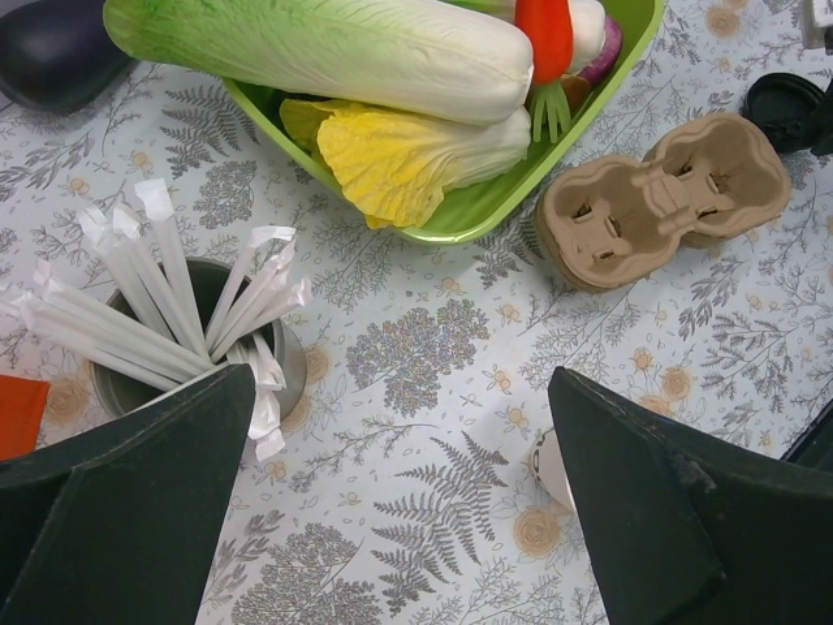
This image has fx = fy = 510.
gripper advance to level with the cup at pixel (120, 393) (inches): 2.7
the orange bag at pixel (21, 396) from gripper fingertips (inches): 14.8
